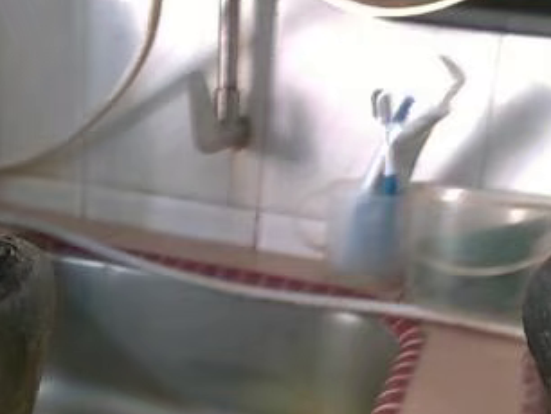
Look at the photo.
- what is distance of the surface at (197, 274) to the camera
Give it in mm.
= 601
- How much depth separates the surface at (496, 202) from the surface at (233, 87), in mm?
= 125
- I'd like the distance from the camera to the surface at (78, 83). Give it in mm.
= 706
